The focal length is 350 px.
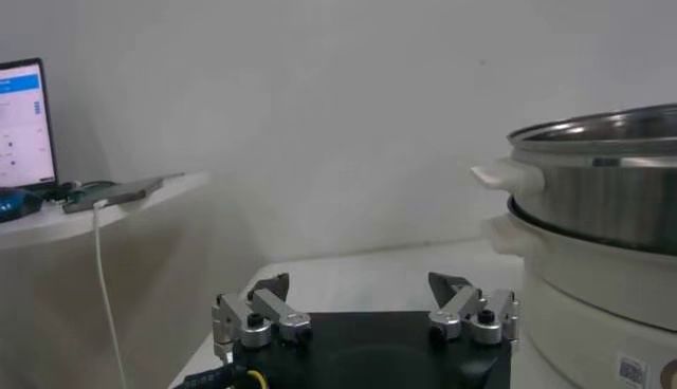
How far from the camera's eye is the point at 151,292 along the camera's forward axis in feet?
2.55

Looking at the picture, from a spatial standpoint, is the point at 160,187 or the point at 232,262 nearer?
the point at 160,187

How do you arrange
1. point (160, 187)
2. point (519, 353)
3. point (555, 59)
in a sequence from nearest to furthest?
point (519, 353), point (160, 187), point (555, 59)

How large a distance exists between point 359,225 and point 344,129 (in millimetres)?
191

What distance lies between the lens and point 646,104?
23.45 inches

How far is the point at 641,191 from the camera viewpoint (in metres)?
0.21

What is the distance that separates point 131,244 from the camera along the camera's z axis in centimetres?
75.6

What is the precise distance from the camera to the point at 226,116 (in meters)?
0.68

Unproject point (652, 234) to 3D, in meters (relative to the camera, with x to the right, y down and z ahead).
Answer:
(0.195, 0.021, 0.215)

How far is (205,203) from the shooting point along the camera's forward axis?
28.32 inches

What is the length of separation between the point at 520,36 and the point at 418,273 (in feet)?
1.45

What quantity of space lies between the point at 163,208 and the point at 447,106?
1.983 feet

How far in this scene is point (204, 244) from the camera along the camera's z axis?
0.74m

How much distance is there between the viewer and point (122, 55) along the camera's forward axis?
26.31 inches

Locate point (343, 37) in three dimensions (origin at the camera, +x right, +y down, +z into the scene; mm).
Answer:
(8, -291, 623)

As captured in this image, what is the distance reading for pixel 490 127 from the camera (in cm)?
63.3

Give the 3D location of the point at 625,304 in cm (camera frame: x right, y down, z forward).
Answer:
(19.8, 7.2, 23.9)

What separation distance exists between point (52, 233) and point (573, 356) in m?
0.46

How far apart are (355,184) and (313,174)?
85 millimetres

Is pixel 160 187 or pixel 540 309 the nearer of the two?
pixel 540 309

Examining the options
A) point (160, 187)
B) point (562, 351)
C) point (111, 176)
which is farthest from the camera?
point (111, 176)

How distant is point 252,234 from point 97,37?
1.577ft

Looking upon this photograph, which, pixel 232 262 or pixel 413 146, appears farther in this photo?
pixel 232 262
